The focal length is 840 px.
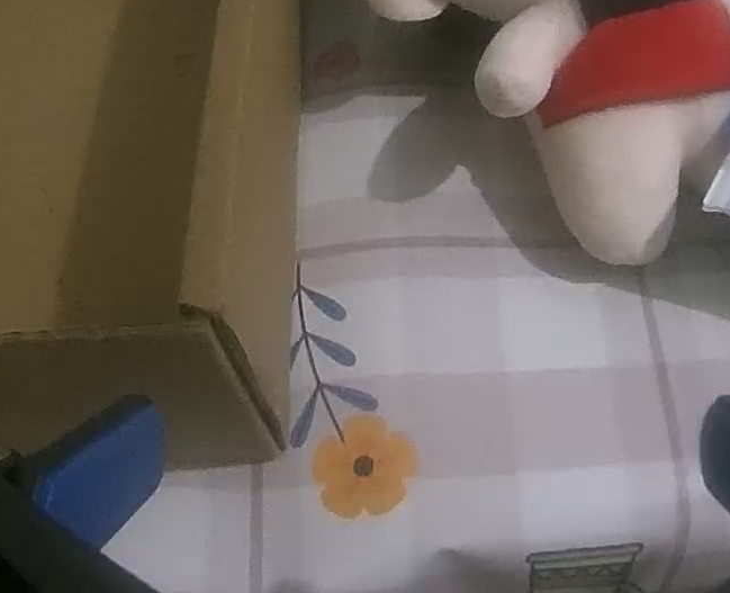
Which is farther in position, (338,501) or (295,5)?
(295,5)

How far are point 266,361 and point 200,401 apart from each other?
2.4 centimetres

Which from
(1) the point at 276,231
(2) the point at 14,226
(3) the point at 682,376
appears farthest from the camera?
(2) the point at 14,226

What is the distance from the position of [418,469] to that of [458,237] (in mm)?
92

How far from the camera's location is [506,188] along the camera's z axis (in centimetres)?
33.2

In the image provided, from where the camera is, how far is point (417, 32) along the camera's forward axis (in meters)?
0.370

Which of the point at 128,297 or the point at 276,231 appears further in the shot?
the point at 128,297

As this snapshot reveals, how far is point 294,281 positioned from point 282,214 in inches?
1.67

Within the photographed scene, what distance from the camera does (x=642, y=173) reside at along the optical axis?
0.953ft

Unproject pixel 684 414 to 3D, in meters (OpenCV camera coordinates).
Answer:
(0.115, 0.045, 0.289)

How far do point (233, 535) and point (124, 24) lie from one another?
0.243 meters

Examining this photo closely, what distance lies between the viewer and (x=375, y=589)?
0.881 ft

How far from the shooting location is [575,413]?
0.955ft

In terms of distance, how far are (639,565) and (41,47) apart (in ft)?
1.135

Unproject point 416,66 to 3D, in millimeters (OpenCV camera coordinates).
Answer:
(22, -101, 361)

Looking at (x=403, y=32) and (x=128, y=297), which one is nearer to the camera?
(x=128, y=297)

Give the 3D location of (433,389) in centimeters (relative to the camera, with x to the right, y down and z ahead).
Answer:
(2.4, 3.3, 29.7)

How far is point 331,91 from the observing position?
356mm

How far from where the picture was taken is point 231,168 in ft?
0.661

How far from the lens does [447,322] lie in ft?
1.010

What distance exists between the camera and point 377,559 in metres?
0.273

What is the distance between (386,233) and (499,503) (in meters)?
0.112

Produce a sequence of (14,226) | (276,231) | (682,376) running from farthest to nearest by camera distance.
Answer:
1. (14,226)
2. (682,376)
3. (276,231)
